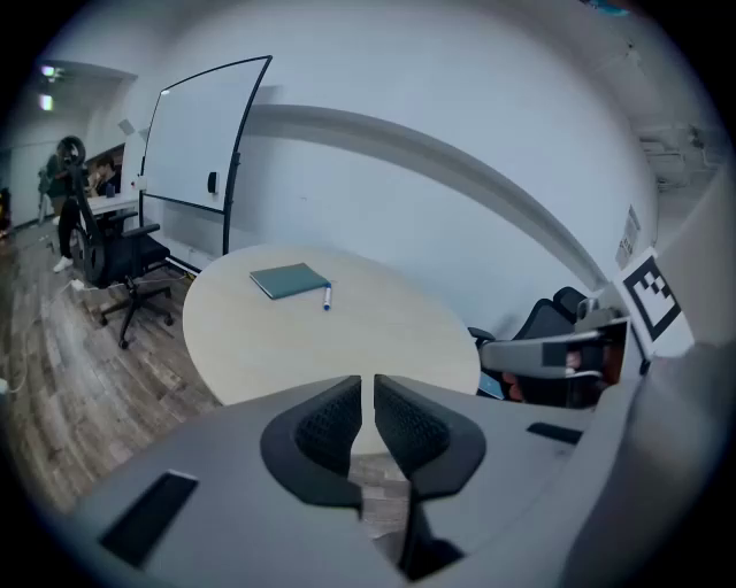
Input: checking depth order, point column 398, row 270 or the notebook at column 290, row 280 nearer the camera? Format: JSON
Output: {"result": "notebook at column 290, row 280"}
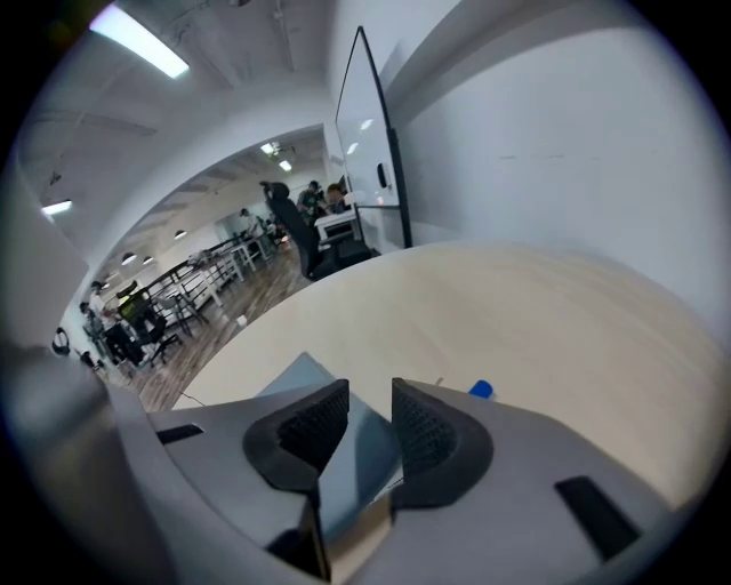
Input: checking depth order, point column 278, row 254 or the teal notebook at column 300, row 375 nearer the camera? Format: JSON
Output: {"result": "teal notebook at column 300, row 375"}
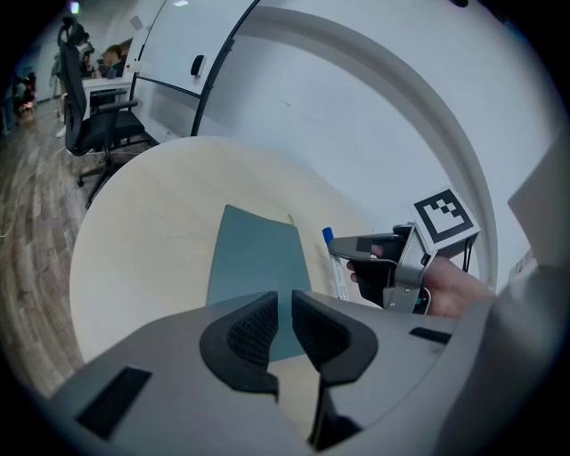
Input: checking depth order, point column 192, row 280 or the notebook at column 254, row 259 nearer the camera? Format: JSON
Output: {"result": "point column 192, row 280"}
